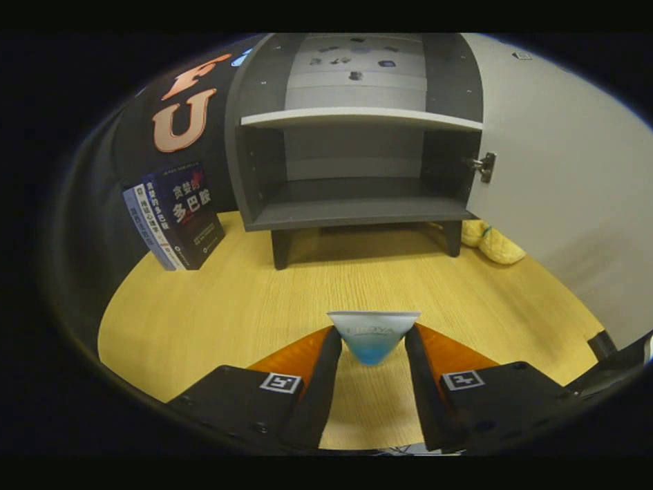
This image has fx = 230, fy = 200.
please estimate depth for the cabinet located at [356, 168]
around 63.2 centimetres
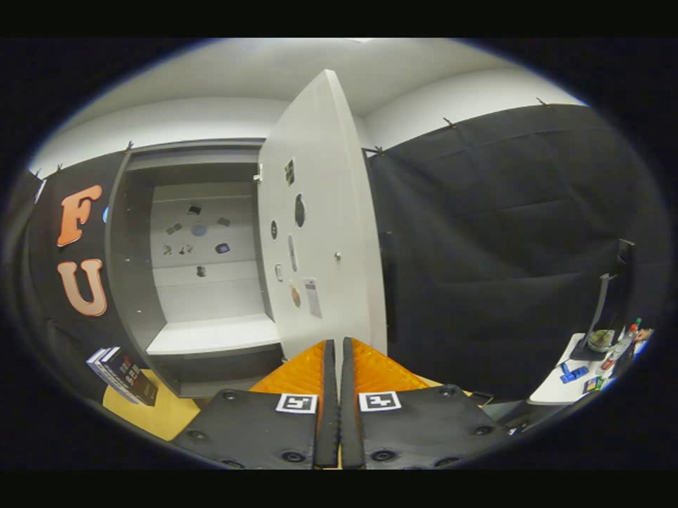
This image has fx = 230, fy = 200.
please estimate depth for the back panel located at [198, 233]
around 62.1 centimetres
